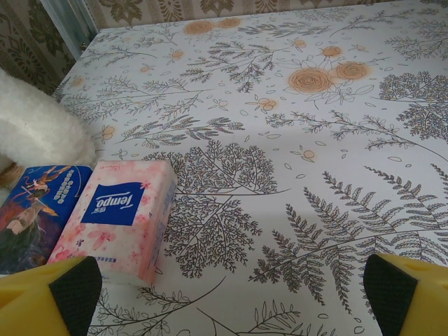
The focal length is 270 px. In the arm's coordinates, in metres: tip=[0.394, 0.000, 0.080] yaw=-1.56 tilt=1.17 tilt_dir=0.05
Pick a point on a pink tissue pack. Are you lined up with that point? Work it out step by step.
Pink tissue pack: at (119, 221)
Where the gripper would land, going straight down: (244, 314)
Offset right in the image ≈ -0.067 m
Offset up in the image ≈ 0.043 m
Image right, in the arm's axes = (cos(yaw), sin(yaw)) = (cos(-1.56), sin(-1.56)) = (0.011, -1.000)
Image up, in the arm's axes = (-sin(yaw), cos(yaw)) = (1.000, 0.011)
Move = offset right · image right + offset up · image up = -0.067 · (0.011, -1.000) + 0.043 · (1.000, 0.011) = (0.042, 0.067) m
New position = tip + move = (0.394, 0.000) + (0.042, 0.067) = (0.436, 0.067) m
Distance to move = √(0.042² + 0.067²) = 0.079 m
Lined up (within 0.02 m)? 0.079 ≥ 0.02, so no
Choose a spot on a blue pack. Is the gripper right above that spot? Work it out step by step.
Blue pack: at (33, 213)
Where the gripper would land, going straight down: (244, 314)
Offset right in the image ≈ -0.123 m
Offset up in the image ≈ 0.052 m
Image right, in the arm's axes = (cos(yaw), sin(yaw)) = (cos(-1.56), sin(-1.56)) = (0.011, -1.000)
Image up, in the arm's axes = (-sin(yaw), cos(yaw)) = (1.000, 0.011)
Move = offset right · image right + offset up · image up = -0.123 · (0.011, -1.000) + 0.052 · (1.000, 0.011) = (0.051, 0.124) m
New position = tip + move = (0.394, 0.000) + (0.051, 0.124) = (0.445, 0.124) m
Distance to move = √(0.051² + 0.124²) = 0.134 m
Lined up (within 0.02 m)? 0.134 ≥ 0.02, so no
